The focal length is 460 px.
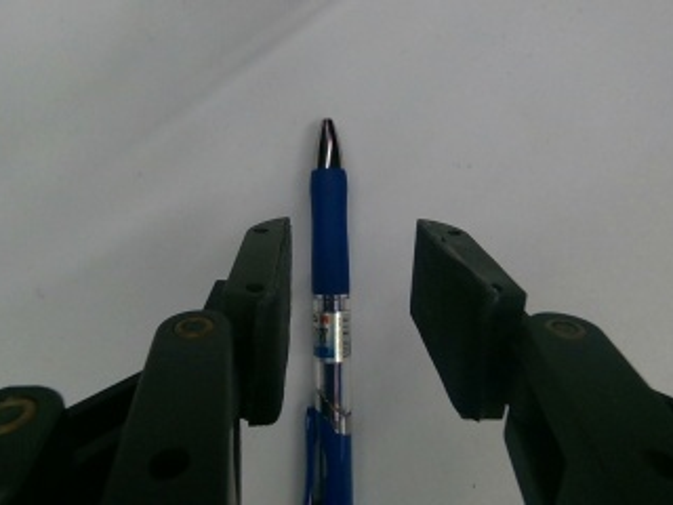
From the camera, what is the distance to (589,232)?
6.47 inches

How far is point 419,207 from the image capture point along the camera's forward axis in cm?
15.3

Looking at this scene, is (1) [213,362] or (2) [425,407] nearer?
(1) [213,362]

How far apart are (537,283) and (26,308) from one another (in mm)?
166

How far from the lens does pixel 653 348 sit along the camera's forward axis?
169mm

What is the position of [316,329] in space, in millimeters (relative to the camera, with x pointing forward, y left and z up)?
(144, 6, -24)

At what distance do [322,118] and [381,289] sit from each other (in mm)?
59

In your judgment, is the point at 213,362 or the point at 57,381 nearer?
the point at 213,362

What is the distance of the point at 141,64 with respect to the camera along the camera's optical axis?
137mm

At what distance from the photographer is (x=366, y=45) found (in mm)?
149

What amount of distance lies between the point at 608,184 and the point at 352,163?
9.4 centimetres

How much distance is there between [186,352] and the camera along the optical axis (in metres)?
0.065

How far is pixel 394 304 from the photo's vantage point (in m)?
0.153

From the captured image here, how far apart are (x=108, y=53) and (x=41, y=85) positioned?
2.2 centimetres

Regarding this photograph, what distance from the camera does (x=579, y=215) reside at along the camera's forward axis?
163 millimetres

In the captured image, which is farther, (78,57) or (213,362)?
(78,57)

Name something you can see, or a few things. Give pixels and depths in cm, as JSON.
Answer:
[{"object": "blue pen", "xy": [333, 316], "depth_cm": 14.3}, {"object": "white sheet", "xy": [615, 127], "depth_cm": 16.5}]

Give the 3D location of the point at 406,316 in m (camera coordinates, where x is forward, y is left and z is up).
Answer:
(0.153, -0.023, -0.021)
